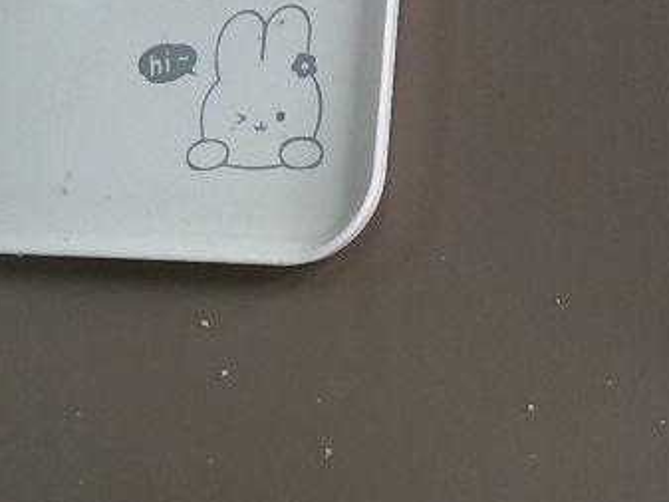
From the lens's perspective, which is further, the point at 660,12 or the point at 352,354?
the point at 352,354

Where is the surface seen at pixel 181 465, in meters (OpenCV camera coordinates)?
(-0.056, 0.079, 0.350)

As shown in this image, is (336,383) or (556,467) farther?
(336,383)

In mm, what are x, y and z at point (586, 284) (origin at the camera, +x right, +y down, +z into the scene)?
(79, 11, 284)

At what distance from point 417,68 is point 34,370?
0.654 ft

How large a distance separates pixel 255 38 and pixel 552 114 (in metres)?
0.123

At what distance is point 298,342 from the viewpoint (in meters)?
0.332

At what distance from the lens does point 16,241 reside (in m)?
0.391

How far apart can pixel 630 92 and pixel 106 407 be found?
230 millimetres

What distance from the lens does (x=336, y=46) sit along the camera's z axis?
0.335 meters

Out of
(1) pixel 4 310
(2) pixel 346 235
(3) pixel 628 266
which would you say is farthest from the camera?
(1) pixel 4 310

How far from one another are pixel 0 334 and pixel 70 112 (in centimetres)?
9.7

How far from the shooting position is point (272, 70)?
1.139ft

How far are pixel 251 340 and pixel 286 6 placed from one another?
4.94 inches

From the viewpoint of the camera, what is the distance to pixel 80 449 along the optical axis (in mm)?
373

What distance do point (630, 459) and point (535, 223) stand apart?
7.9 cm

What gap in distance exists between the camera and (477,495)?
0.965 feet

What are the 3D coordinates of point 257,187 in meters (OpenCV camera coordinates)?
(-0.028, -0.024, 0.345)

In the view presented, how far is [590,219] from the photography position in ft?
0.936

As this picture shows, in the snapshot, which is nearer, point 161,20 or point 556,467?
point 556,467

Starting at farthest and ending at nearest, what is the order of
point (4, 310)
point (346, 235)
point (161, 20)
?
1. point (4, 310)
2. point (161, 20)
3. point (346, 235)

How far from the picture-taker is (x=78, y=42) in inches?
15.55

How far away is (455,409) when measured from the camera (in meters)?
0.301
